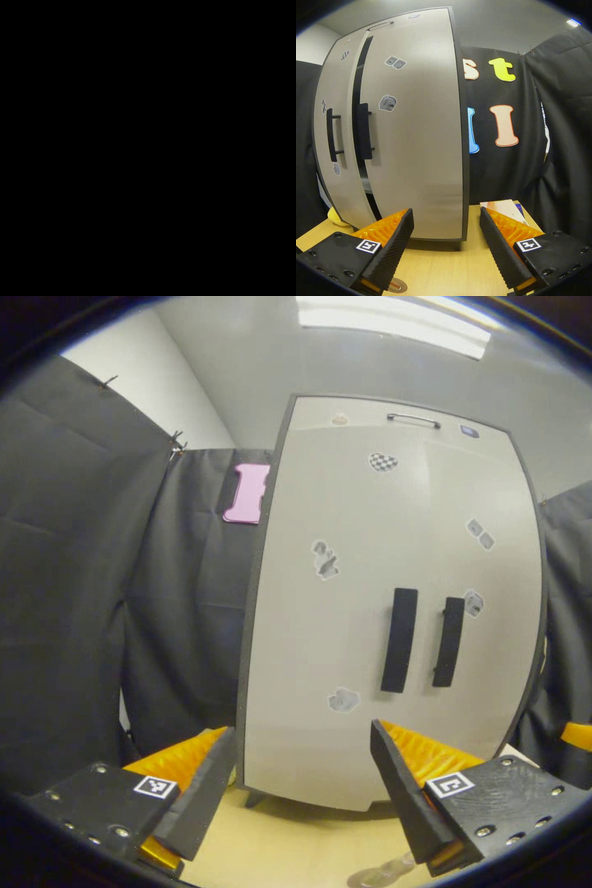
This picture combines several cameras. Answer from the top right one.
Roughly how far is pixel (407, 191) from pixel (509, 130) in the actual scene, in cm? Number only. 76.6
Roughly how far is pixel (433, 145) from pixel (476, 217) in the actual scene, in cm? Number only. 60.9
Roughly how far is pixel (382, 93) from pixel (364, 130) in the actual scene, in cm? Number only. 10.2
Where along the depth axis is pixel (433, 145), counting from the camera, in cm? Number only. 30.5
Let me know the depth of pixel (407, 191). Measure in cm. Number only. 32.6
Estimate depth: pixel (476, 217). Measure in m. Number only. 0.666
